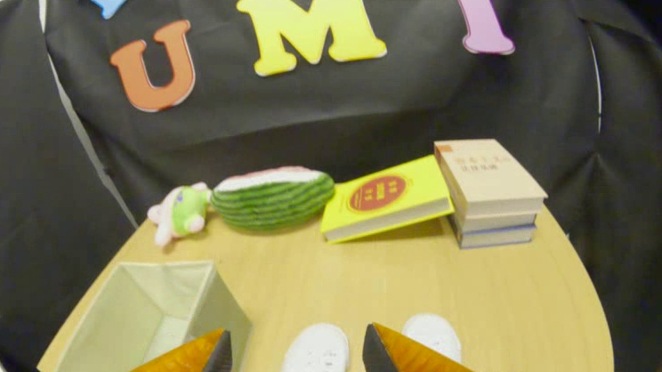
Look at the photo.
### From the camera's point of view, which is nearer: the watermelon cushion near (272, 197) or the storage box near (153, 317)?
The nearer one is the storage box.

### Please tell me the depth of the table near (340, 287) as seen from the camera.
I'd say 20.4 inches.

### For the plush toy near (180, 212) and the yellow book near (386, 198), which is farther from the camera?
That would be the plush toy.

